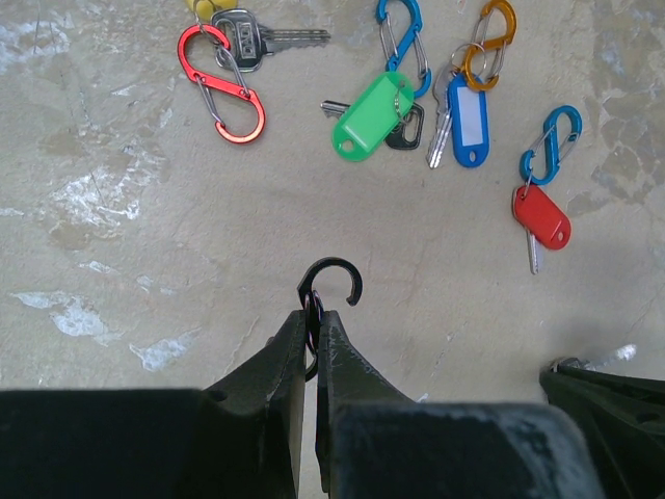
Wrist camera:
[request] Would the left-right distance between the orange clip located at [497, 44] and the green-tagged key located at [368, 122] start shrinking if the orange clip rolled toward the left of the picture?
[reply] yes
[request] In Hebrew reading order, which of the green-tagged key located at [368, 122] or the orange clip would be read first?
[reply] the orange clip
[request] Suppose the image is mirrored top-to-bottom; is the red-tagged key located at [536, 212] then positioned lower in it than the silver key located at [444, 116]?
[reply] no
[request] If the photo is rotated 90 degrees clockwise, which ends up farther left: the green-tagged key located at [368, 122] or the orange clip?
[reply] the green-tagged key
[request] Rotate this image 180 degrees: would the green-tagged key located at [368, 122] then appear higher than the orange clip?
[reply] yes
